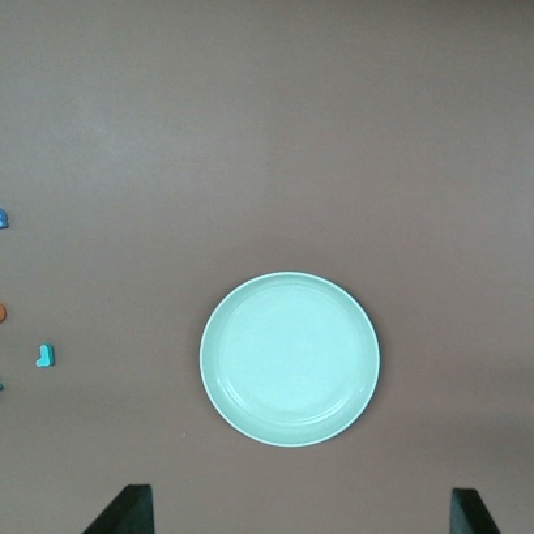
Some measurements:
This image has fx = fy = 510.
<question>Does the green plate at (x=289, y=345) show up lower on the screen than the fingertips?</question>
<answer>No</answer>
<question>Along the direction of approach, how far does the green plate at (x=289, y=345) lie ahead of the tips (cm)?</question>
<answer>Approximately 41.4 centimetres</answer>
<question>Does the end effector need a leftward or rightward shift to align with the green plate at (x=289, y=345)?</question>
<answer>Left</answer>
